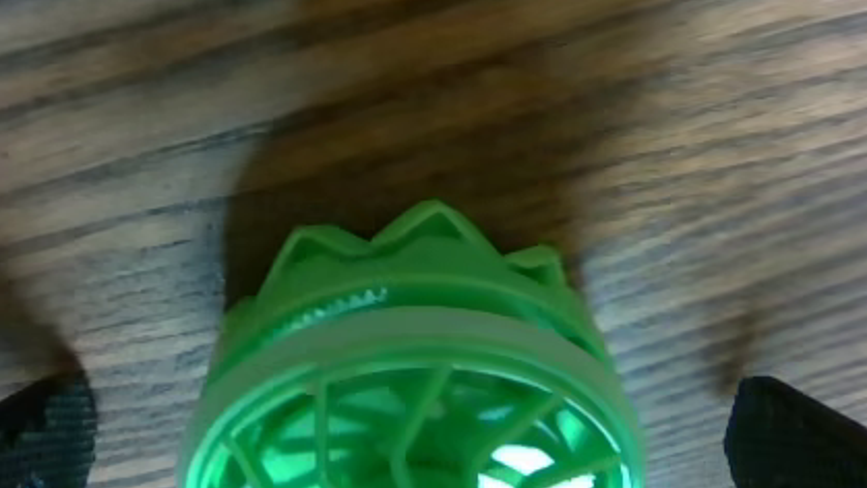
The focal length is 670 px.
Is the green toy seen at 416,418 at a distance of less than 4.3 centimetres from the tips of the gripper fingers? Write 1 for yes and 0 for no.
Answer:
1
